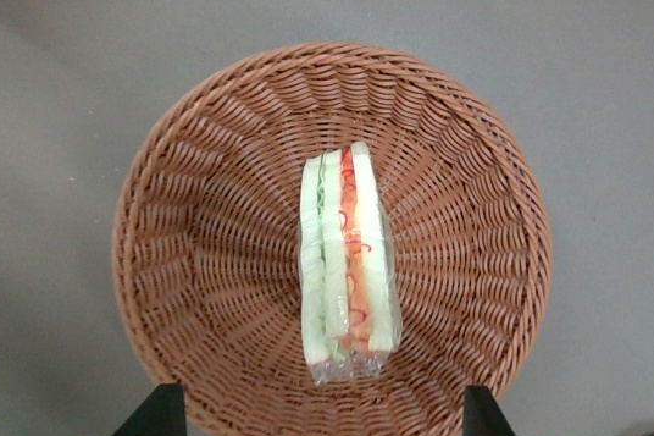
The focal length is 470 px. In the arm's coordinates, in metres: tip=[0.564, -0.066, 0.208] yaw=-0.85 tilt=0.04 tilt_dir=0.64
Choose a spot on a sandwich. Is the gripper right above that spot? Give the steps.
Sandwich: at (349, 264)
Spot straight below the gripper: (338, 321)
Error right in the picture: about 0.006 m
Error up in the picture: about 0.027 m
Picture right, in the arm's axes = (cos(yaw), sin(yaw)) = (cos(-0.85), sin(-0.85)) = (0.660, -0.751)
Picture up, in the arm's axes = (-sin(yaw), cos(yaw)) = (0.751, 0.660)
Move = error right * picture right + error up * picture up = 0.006 * (0.660, -0.751) + 0.027 * (0.751, 0.660) = (0.024, 0.013) m
New position = tip + move = (0.564, -0.066) + (0.024, 0.013) = (0.588, -0.053) m
Distance to move = sqrt(0.024^2 + 0.013^2) = 0.027 m
Lined up (within 0.02 m)? 0.027 >= 0.02, so no
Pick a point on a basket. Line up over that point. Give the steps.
Basket: at (215, 186)
Spot straight below the gripper: (338, 321)
Error right in the picture: about -0.094 m
Error up in the picture: about 0.070 m
Picture right, in the arm's axes = (cos(yaw), sin(yaw)) = (cos(-0.85), sin(-0.85)) = (0.660, -0.751)
Picture up, in the arm's axes = (-sin(yaw), cos(yaw)) = (0.751, 0.660)
Move = error right * picture right + error up * picture up = -0.094 * (0.660, -0.751) + 0.070 * (0.751, 0.660) = (-0.009, 0.117) m
New position = tip + move = (0.564, -0.066) + (-0.009, 0.117) = (0.555, 0.051) m
Distance to move = sqrt((-0.009)^2 + 0.117^2) = 0.117 m
Lined up to begin with (within 0.02 m)? 0.117 >= 0.02, so no
